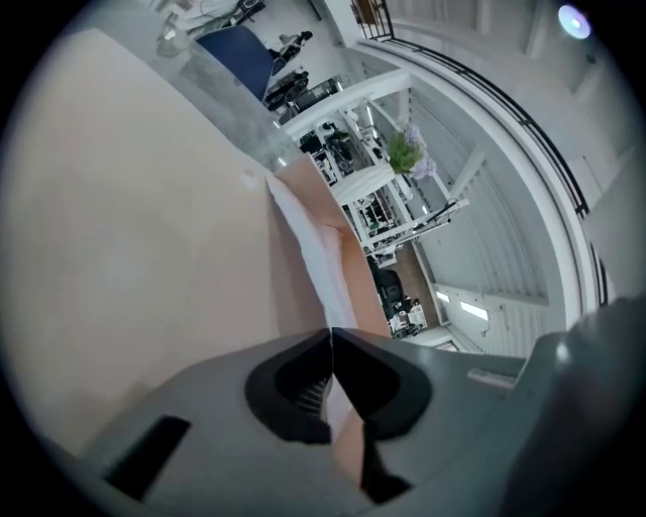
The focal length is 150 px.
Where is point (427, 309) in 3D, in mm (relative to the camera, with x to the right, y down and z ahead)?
(3303, 1750, 4313)

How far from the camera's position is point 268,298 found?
0.369 feet

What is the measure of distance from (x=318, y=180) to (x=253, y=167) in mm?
85

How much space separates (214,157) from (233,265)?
101 mm

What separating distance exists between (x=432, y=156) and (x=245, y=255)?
12.628 feet

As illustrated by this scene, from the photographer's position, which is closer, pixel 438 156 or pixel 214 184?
pixel 214 184

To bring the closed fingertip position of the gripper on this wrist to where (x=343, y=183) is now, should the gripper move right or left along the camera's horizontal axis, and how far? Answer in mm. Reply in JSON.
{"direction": "right", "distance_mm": 39}

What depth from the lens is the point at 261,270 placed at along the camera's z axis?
4.61 inches

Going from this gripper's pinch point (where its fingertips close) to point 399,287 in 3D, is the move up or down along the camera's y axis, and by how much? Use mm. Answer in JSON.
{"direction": "down", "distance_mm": 196}

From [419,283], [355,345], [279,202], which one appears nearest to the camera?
[355,345]

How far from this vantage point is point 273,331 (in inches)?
4.03

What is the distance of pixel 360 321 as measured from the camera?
0.807 ft

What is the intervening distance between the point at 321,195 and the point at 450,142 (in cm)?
308.7

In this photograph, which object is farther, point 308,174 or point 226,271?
point 308,174

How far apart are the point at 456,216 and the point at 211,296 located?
381.1 centimetres

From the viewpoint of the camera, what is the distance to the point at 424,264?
447.3 cm

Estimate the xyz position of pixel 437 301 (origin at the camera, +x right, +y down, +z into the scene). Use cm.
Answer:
(365.8, 149.6, 427.2)

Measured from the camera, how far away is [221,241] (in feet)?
0.301

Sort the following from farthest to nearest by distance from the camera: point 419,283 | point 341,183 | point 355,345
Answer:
point 419,283 → point 341,183 → point 355,345

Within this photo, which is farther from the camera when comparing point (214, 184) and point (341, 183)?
point (341, 183)

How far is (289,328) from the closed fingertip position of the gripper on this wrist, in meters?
0.040

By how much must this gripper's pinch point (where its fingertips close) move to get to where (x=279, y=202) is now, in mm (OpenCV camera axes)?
(-64, -118, 63)

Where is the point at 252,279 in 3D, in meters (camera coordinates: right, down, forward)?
(-0.054, 0.017, 0.106)

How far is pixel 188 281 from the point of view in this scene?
0.064 metres

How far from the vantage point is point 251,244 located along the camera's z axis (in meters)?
0.117

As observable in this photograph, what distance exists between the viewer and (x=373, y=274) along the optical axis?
123.8 cm

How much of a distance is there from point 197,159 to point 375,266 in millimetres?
1285
